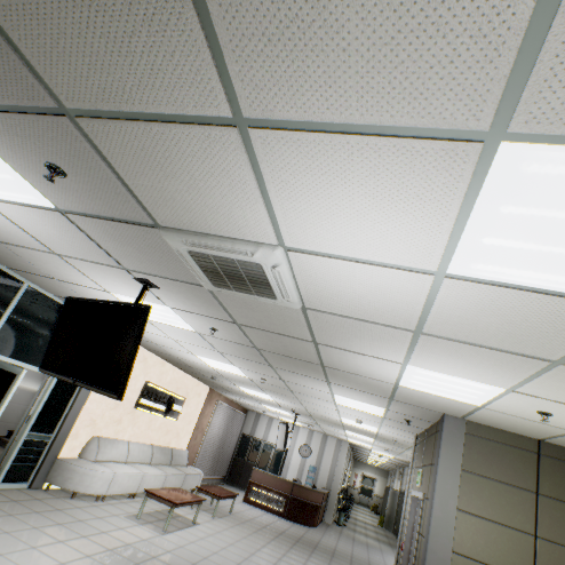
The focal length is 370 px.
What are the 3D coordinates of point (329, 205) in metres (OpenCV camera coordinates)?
(0.25, -0.40, 1.93)

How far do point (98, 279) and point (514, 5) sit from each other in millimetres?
4779

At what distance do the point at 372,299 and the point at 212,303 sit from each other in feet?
6.51

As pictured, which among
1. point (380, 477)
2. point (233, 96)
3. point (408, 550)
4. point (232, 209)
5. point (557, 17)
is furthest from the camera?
point (380, 477)

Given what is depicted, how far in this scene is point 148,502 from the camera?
8.65m

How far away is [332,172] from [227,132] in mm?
515

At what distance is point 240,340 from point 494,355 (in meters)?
3.25

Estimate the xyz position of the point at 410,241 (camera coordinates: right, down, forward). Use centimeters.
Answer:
(69, -22, 199)

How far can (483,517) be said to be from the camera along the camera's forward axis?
4764 mm

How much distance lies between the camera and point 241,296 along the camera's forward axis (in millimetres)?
3447

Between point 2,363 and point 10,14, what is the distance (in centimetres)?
561

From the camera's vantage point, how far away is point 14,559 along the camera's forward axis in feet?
13.8

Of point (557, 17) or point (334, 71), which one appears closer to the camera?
point (557, 17)

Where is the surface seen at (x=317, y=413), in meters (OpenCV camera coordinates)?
(0.98, 3.71, 10.27)

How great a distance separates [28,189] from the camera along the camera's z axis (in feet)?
9.49

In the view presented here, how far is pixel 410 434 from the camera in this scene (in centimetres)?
831

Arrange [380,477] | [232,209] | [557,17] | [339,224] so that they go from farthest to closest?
1. [380,477]
2. [232,209]
3. [339,224]
4. [557,17]

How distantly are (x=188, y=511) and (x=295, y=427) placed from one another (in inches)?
337

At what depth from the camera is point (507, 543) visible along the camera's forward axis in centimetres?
459

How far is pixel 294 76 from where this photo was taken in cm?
134

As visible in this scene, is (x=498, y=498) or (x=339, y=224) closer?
(x=339, y=224)

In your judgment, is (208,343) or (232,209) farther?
(208,343)

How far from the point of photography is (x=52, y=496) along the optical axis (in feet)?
22.2
